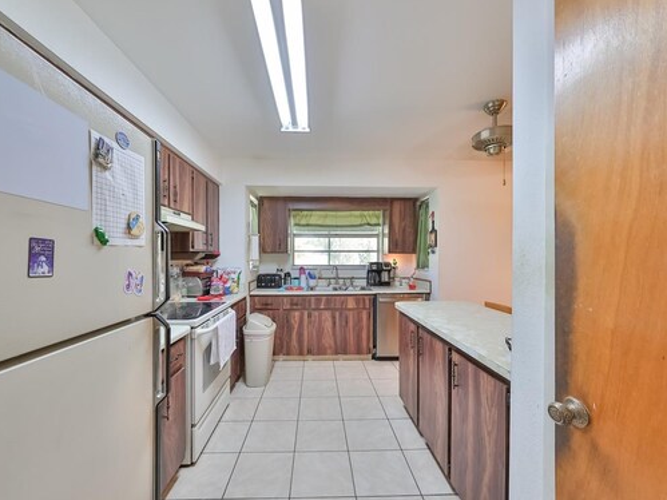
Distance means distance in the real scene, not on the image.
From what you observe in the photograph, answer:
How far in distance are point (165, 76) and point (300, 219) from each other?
2608 millimetres

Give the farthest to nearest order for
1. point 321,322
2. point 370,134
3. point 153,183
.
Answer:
point 321,322 > point 370,134 > point 153,183

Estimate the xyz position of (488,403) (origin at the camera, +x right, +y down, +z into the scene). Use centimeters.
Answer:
(64, 64, 120)

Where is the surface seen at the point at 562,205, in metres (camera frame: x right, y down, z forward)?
(0.58, -0.11, 0.76)

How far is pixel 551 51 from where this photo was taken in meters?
0.86

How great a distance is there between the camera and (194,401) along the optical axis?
182 cm

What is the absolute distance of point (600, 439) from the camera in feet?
2.11

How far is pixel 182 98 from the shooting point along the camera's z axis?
7.11ft

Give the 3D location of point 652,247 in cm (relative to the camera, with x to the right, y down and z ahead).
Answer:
(59, 0, 56)

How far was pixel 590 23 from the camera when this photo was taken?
0.70 meters

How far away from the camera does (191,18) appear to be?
1468 millimetres

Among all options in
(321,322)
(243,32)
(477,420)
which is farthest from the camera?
(321,322)

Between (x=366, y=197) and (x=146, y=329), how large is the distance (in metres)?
3.53

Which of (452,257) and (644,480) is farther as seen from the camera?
(452,257)

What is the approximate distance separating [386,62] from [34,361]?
2.06 m

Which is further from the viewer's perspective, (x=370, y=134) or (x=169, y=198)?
(x=370, y=134)

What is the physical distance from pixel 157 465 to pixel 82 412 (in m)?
0.48

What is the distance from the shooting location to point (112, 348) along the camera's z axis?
778mm

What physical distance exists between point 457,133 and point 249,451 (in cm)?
316

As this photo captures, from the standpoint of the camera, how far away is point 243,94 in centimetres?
214

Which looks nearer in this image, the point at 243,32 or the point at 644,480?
the point at 644,480

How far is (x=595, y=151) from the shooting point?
2.21 feet

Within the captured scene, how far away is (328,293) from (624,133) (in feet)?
10.6
